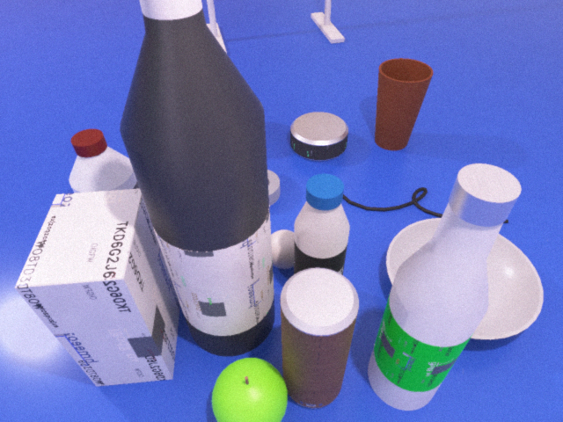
Could you figure out which of the ball at (x=282, y=249) and the box at (x=105, y=287) is farther away? Answer: ball
Can you tell if the spot at (x=464, y=342) is more than 10 cm away from the camera? (yes/no) Answer: Yes.
Distance of the spot at (x=368, y=286) from the lens, in centimeters? Digits only. Answer: 43.7
hey which is further back, the spot at (x=277, y=396) or the bottle at (x=203, y=176) Answer: spot at (x=277, y=396)
Which one is farther, camera-wise: the spot at (x=73, y=314) or the spot at (x=380, y=206)? Answer: spot at (x=380, y=206)
Which object has the greater depth, the spot at (x=207, y=220) or the spot at (x=121, y=170)? Answer: spot at (x=121, y=170)
